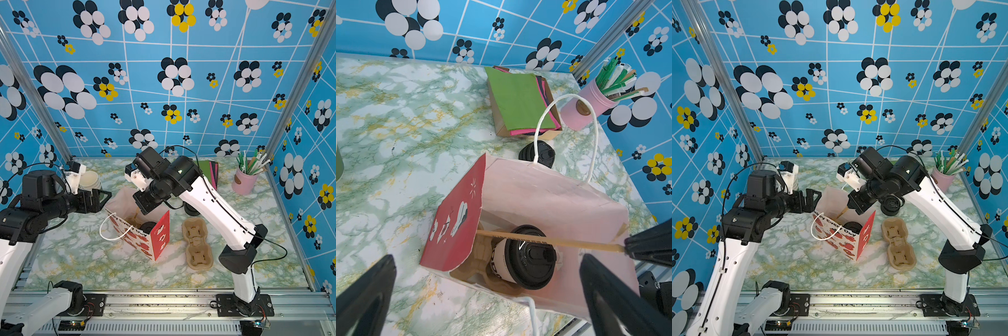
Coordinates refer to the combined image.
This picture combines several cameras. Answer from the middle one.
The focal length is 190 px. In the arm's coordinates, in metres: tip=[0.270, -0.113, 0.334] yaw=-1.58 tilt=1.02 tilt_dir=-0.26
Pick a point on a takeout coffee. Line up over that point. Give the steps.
Takeout coffee: pixel (526, 259)
Spot straight below the gripper: (449, 266)
Gap right in the image ≈ 0.141 m
Gap up in the image ≈ 0.008 m
Image right, in the arm's axes = (cos(yaw), sin(yaw)) = (cos(-1.58), sin(-1.58)) = (-0.009, -1.000)
Image up, in the arm's axes = (-sin(yaw), cos(yaw)) = (1.000, -0.009)
Move = gap right * image right + gap up * image up = 0.141 * (-0.009, -1.000) + 0.008 * (1.000, -0.009) = (0.007, -0.141) m
Target = tip + move = (0.270, -0.113) + (0.007, -0.141) = (0.277, -0.254) m
Length of the move = sqrt(0.007^2 + (-0.141)^2) = 0.141 m
Already lined up (within 0.02 m)? 0.141 >= 0.02, so no
